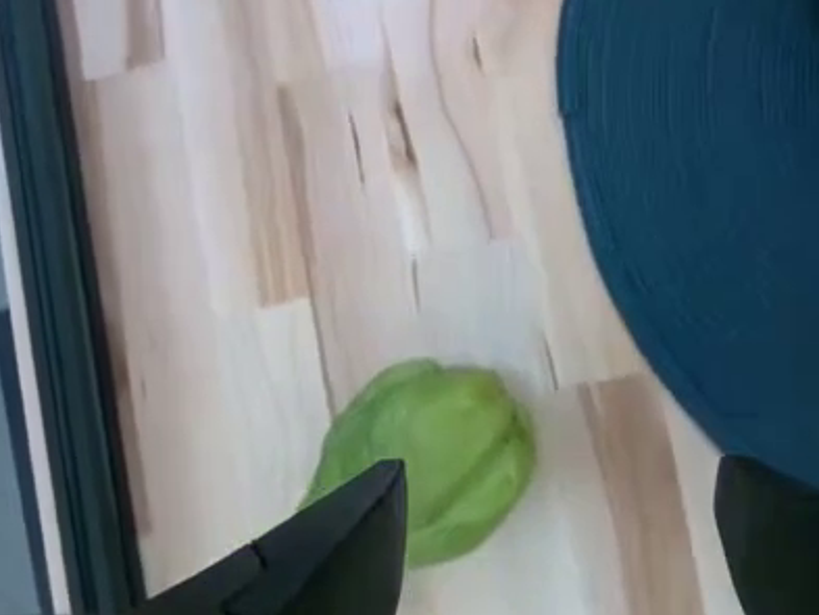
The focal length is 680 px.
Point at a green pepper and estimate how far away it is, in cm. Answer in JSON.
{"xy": [430, 459], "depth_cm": 21.3}
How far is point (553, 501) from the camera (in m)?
0.261
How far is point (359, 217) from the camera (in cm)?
27.8
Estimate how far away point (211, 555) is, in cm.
28.2
